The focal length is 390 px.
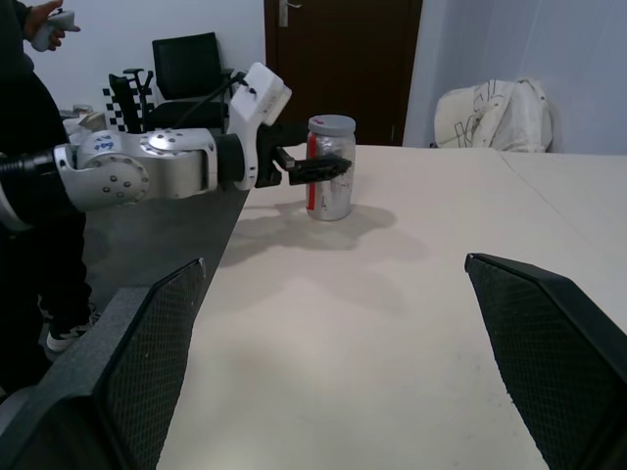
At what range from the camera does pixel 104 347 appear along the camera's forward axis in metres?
0.062

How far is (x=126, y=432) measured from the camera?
0.061m

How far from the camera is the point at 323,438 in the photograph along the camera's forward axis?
0.747ft

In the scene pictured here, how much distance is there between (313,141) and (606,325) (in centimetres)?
36.1

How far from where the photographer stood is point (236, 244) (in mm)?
402

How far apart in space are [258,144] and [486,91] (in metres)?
1.246

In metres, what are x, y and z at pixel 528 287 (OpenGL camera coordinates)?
(0.043, -0.011, -0.076)

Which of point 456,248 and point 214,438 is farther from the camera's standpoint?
point 456,248

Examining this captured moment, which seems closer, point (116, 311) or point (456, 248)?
point (116, 311)

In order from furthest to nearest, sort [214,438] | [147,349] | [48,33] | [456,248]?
1. [48,33]
2. [456,248]
3. [214,438]
4. [147,349]

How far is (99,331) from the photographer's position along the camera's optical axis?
6.6 cm

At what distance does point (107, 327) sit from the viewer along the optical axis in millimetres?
67

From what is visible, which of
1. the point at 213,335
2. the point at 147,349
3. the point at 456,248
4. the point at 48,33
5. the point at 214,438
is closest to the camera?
the point at 147,349

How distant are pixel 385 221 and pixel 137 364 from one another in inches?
15.93

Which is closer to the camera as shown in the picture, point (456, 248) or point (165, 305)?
point (165, 305)

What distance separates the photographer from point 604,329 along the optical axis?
0.063m

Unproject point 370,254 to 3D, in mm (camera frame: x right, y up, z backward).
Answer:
(63, -22, -394)

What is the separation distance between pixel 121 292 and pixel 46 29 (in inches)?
46.67

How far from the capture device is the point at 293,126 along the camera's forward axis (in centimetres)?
39.1

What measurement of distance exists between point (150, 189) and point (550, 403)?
32.1 centimetres

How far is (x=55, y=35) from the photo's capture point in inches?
38.46

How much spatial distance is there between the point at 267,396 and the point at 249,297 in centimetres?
10.1

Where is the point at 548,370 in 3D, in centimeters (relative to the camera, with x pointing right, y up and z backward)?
(4.4, -2.5, -7.0)
